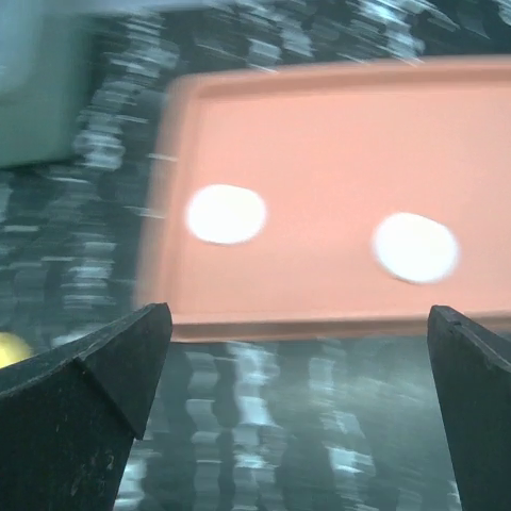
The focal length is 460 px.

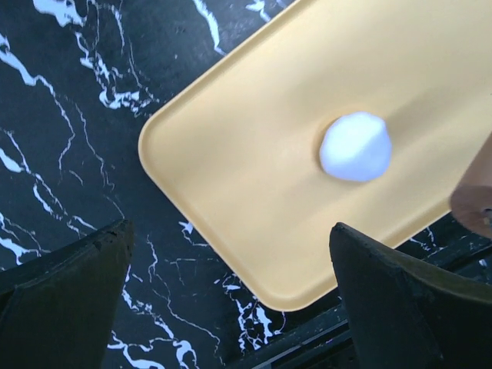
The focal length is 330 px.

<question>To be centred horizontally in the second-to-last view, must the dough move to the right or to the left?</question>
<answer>left</answer>
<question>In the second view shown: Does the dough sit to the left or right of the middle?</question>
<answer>right</answer>
